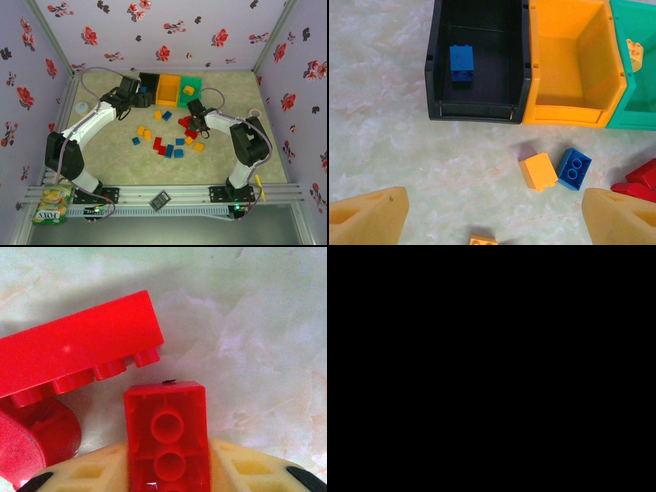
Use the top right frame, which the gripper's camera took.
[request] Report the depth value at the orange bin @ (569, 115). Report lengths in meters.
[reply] Maybe 0.267 meters.
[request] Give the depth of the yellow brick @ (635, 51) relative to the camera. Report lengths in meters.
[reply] About 0.310 meters.
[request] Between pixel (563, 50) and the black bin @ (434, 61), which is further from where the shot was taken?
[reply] I think pixel (563, 50).
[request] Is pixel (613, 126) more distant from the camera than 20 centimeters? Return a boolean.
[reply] true
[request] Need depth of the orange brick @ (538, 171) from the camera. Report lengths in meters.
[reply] Maybe 0.250 meters.
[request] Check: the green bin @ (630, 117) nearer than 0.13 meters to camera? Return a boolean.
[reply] false
